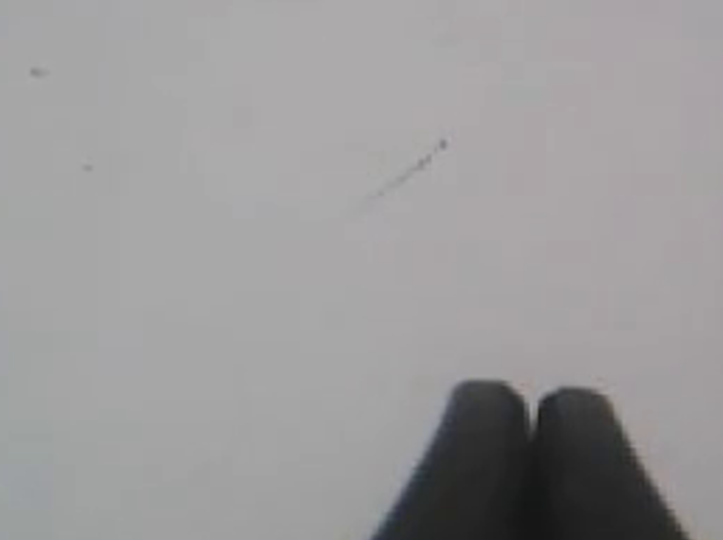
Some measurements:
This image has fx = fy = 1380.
Question: How far is point [110, 149] from me, looking through this camera (centimetres)? Answer in a sentence.
Answer: It's roughly 26.5 centimetres from the lens.

Question: Based on this photo, what's the distance between point [194, 250] and point [701, 236] (centimetres)? Tell me briefly.
Answer: Around 9.2 centimetres.

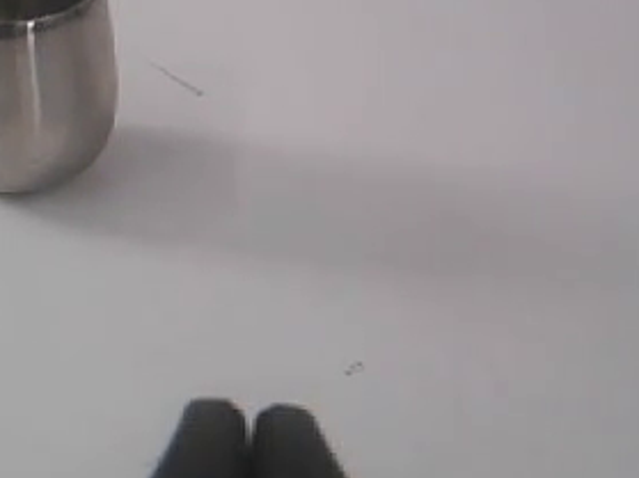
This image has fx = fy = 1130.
Question: How far is point [461, 410] from me, looking through this camera (centimetres)? Answer in a sentence.
Answer: It's roughly 36.2 centimetres from the lens.

Question: Based on this photo, what's the distance between point [461, 410] and point [376, 257] (centimetres)? Tell me briefly.
Answer: Around 7.1 centimetres.

